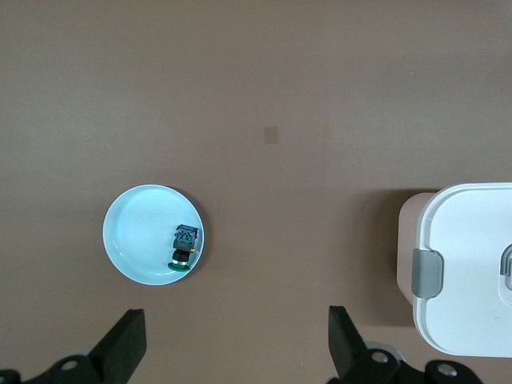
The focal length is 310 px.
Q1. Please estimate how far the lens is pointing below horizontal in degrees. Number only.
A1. 85

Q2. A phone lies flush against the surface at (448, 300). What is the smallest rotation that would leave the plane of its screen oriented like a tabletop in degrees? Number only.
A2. 1

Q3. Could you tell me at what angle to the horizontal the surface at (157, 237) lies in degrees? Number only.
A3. 2

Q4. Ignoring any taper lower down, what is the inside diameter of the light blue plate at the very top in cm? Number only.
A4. 17

